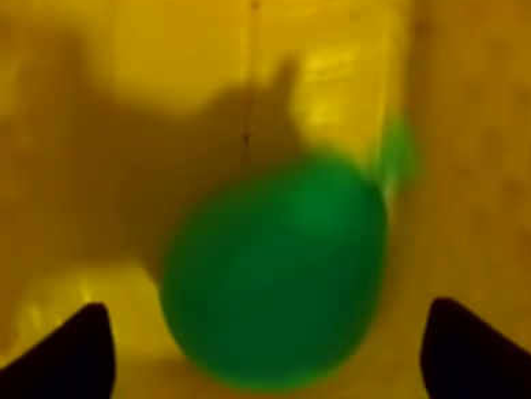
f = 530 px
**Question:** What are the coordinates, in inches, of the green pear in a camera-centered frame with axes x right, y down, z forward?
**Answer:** (0.2, 0.7, 7.2)

